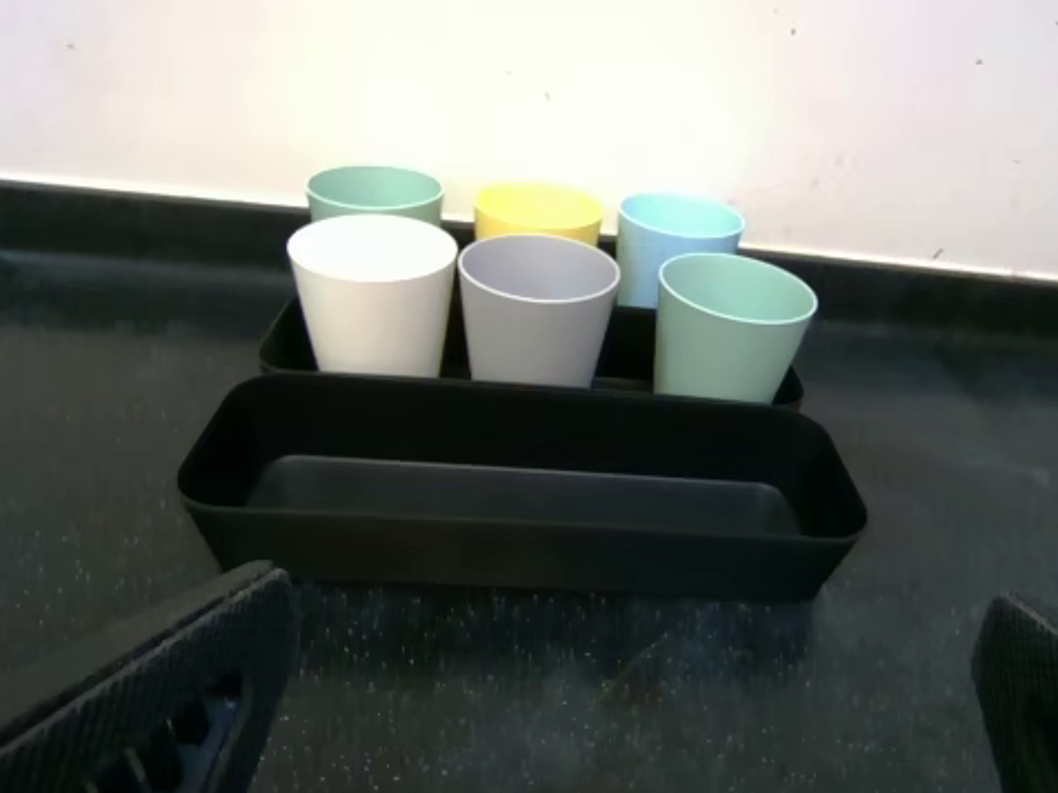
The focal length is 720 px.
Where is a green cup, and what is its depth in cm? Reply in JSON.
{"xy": [714, 320], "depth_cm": 31.9}
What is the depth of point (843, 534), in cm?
27.9
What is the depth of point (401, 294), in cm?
32.0
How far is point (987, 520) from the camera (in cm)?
35.7
